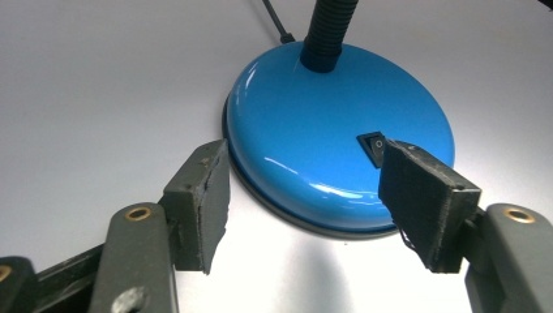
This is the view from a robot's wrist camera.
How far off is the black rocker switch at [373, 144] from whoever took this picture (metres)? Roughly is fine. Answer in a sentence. From the lens, the black rocker switch at [373, 144] is about 0.15m away.
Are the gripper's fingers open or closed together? The gripper's fingers are open, with a gap between them.
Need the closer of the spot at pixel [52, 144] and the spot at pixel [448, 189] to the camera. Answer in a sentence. Comparing the spot at pixel [52, 144] with the spot at pixel [448, 189], the nearer to the camera is the spot at pixel [448, 189].
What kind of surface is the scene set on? A plain, smooth, light grey surface
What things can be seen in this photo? A round blue lamp-like base with a black ribbed neck, a black switch and a black cord is in view, along with black gripper fingers.
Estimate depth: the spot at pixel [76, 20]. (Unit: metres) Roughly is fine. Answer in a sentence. Relative to the camera, the spot at pixel [76, 20] sits at a depth of 0.21m.
